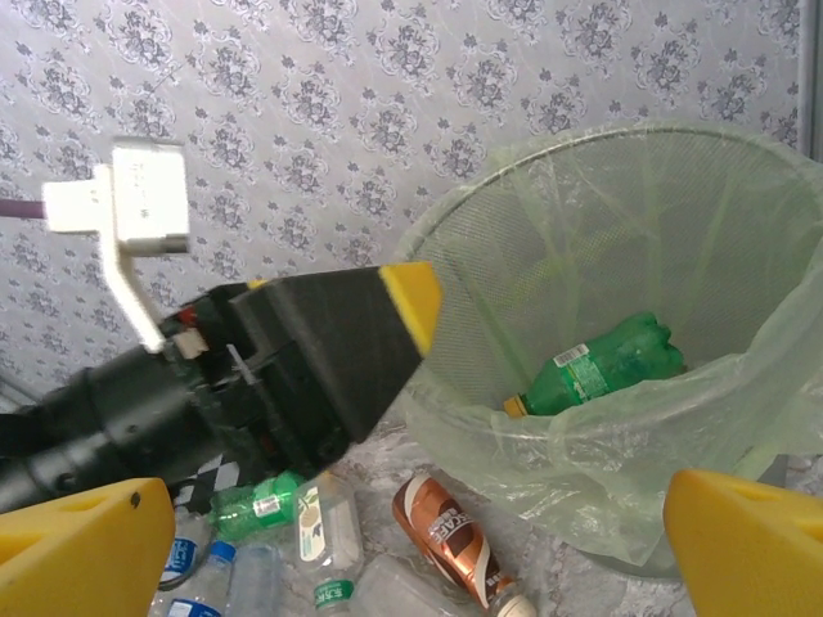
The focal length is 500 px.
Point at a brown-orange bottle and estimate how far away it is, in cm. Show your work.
Location: (430, 514)
Edge pixels: (444, 574), (484, 536)
Size in the image = √((484 − 444)² + (574 − 536)²) = 55 px
Actual size ≈ 5.0 cm
Depth = focal length × actual size / size in the image = 500 × 5.0 / 55 = 45.5 cm
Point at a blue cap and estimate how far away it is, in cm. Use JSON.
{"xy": [221, 549], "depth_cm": 60.3}
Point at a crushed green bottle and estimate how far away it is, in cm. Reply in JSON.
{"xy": [633, 354], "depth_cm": 44.4}
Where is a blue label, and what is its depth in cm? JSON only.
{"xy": [181, 558], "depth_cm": 61.7}
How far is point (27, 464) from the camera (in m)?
0.17
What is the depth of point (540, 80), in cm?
52.3
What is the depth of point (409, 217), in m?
0.64
